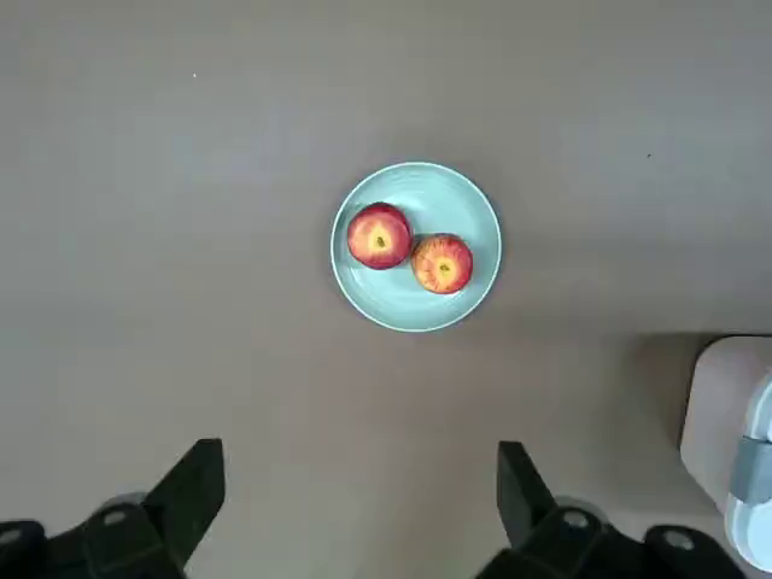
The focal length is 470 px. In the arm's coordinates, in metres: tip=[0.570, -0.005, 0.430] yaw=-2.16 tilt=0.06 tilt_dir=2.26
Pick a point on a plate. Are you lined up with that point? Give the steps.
Plate: pixel (416, 302)
Spot straight below the gripper: (393, 274)
Offset right in the image: about 0.029 m
Offset up in the image: about -0.035 m
Image right, in the arm's axes = (cos(yaw), sin(yaw)) = (cos(-2.16), sin(-2.16)) = (-0.556, -0.831)
Image up, in the arm's axes = (-sin(yaw), cos(yaw)) = (0.831, -0.556)
Move = offset right * image right + offset up * image up = 0.029 * (-0.556, -0.831) + (-0.035) * (0.831, -0.556) = (-0.045, -0.005) m
Goal = tip + move = (0.570, -0.005) + (-0.045, -0.005) = (0.525, -0.010) m
Length of the move = sqrt((-0.045)^2 + (-0.005)^2) = 0.045 m
Lined up (within 0.02 m)? 0.045 >= 0.02, so no
